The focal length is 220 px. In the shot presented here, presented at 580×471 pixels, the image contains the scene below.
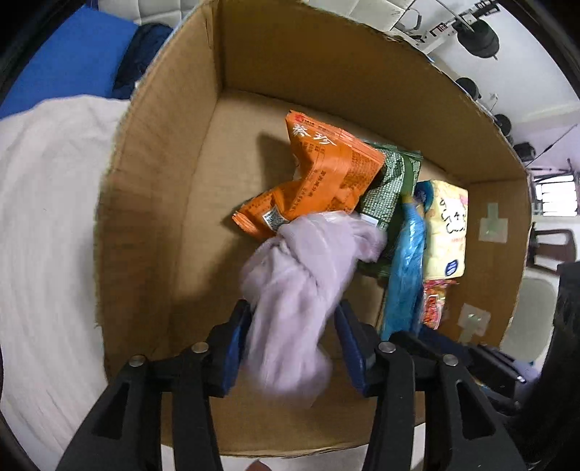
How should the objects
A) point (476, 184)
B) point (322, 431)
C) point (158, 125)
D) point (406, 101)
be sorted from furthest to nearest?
point (476, 184) → point (406, 101) → point (322, 431) → point (158, 125)

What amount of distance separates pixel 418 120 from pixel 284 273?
0.177 m

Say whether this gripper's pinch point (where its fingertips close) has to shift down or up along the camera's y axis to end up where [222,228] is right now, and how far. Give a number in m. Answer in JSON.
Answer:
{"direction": "up", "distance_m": 0.048}

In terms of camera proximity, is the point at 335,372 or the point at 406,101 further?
the point at 335,372

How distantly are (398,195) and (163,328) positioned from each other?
21.0cm

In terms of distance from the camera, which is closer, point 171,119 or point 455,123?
point 171,119

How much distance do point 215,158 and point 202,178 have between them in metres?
0.020

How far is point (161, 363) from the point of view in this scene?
6.6 centimetres

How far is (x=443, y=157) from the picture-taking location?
0.628 feet

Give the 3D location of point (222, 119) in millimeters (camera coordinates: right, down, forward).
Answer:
(-58, -106, 159)

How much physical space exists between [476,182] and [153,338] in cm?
38.1

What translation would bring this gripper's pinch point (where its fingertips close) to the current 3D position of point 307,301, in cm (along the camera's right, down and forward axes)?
(0.6, -1.3, -4.6)

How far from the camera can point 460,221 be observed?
16.9 centimetres

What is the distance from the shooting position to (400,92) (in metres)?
0.122

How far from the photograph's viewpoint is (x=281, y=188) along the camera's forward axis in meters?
0.148

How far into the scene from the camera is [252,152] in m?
0.168

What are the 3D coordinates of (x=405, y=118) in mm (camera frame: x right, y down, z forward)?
(99, -111, 153)

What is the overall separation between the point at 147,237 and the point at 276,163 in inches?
4.54

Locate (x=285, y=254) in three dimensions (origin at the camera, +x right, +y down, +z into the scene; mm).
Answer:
(-3, 3, 92)

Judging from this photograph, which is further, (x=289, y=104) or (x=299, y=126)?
(x=289, y=104)

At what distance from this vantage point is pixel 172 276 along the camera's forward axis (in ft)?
0.504

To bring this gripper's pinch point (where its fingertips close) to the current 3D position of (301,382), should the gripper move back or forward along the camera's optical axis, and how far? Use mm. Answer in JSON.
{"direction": "back", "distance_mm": 55}

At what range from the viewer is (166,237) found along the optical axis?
0.130 meters

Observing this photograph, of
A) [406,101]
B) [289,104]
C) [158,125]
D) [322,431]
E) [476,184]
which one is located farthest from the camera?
[476,184]

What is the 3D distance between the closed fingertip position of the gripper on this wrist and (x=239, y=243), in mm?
69

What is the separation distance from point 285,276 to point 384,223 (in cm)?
10.8

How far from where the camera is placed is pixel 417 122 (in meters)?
0.153
